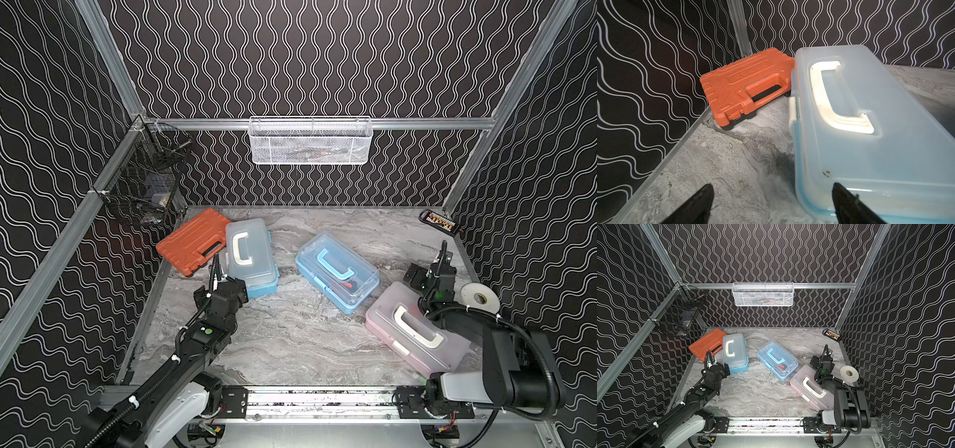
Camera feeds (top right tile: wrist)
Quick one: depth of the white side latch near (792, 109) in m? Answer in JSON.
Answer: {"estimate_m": 0.182}
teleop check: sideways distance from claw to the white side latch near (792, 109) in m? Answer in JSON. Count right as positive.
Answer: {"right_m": 0.028}
